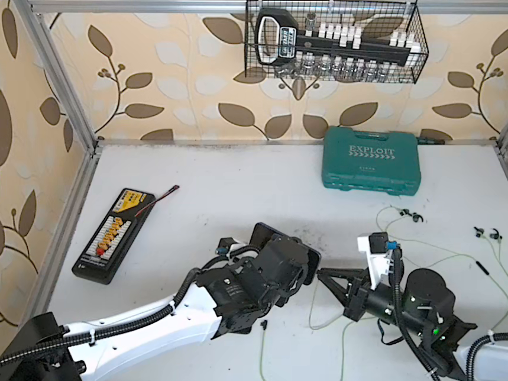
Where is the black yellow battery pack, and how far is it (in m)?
(103, 257), 0.957 m
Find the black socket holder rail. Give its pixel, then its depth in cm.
(323, 48), 84.8 cm
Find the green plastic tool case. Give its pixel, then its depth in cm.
(390, 163), 112.7 cm
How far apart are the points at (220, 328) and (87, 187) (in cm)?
74.6
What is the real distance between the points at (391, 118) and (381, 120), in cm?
2.7
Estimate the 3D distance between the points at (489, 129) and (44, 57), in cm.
118.9
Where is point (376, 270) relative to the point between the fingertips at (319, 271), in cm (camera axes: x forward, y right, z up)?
-6.9, 8.9, 1.7
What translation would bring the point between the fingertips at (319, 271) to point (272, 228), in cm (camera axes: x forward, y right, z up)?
3.7, -8.6, 7.7
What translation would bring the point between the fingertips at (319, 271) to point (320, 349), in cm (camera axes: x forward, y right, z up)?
7.2, 1.0, -17.1
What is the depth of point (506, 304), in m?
0.930
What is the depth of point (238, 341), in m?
0.882
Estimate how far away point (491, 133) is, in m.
1.247
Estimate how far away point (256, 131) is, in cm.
124.6
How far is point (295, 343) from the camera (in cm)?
88.0
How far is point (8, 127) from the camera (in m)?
0.922
